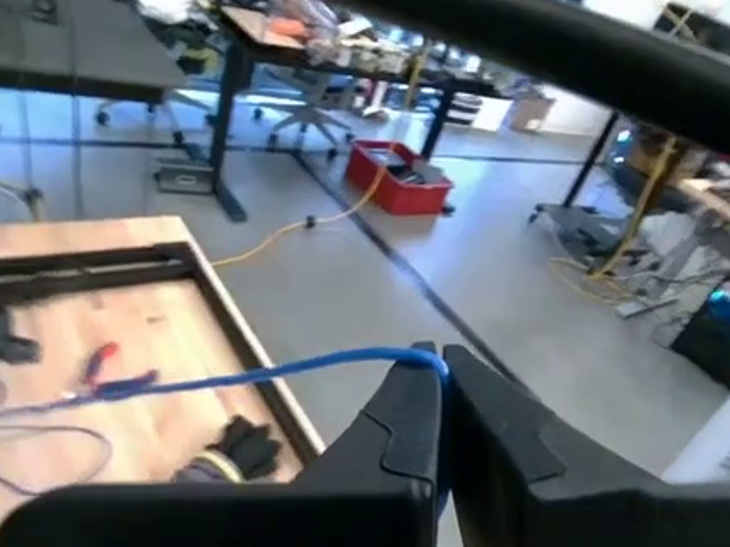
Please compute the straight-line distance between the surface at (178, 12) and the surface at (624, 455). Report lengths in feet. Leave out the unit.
9.3
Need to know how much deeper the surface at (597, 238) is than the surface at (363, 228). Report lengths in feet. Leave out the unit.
1.5
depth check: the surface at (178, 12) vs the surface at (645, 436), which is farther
surface at (178, 12)
